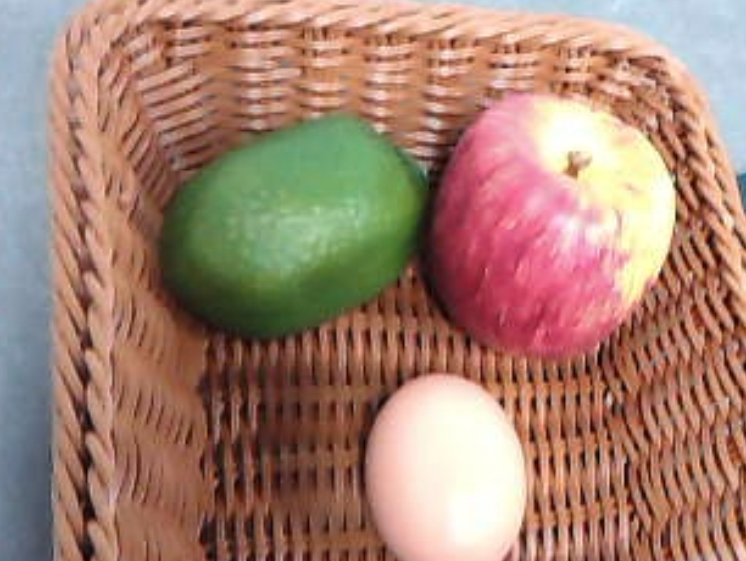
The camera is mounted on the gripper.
Please estimate the real-world length of the green avocado-like fruit, taking its longest visible dimension. I need it in centimeters.
Around 7.9 centimeters.
Check whether the green avocado-like fruit measures more than 4 centimeters from side to side.
Yes.
distance camera the basket
I need it in centimeters.
Around 31.4 centimeters.
